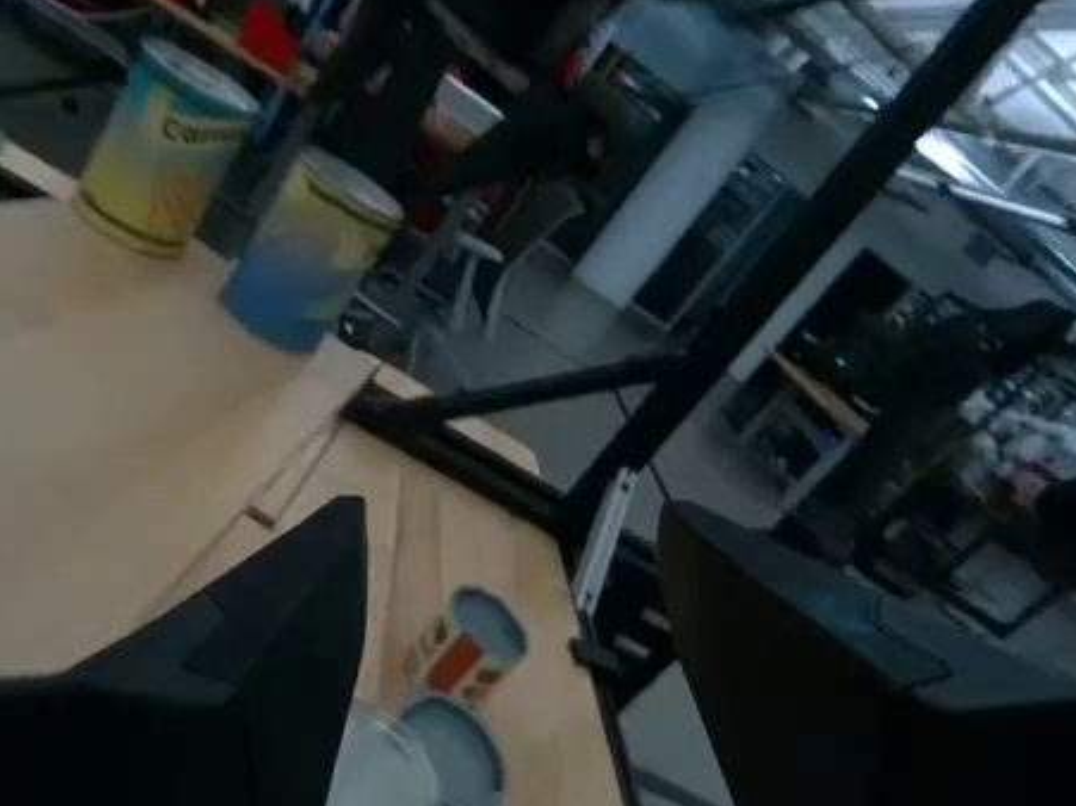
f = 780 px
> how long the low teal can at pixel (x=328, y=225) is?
about 10.6 cm
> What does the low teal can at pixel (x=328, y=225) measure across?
about 6.2 cm
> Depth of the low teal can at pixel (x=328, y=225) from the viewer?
about 41.0 cm
